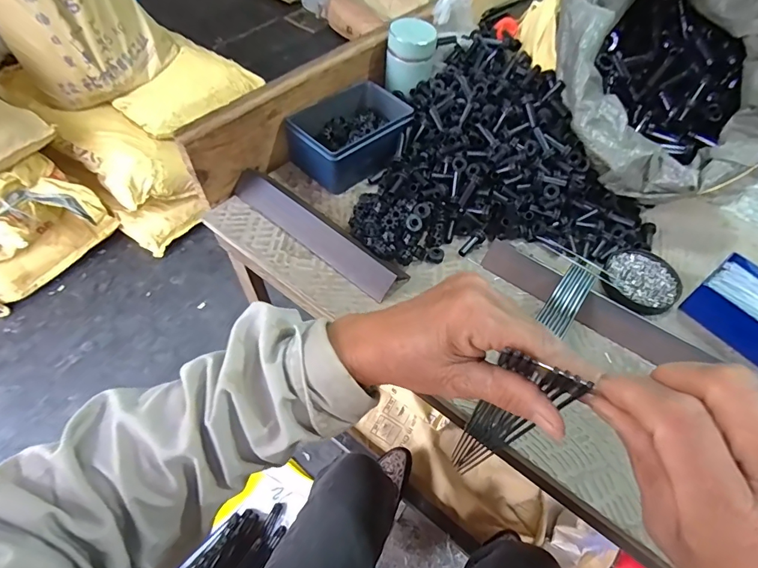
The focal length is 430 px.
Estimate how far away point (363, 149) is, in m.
0.541
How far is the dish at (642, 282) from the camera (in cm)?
50.1
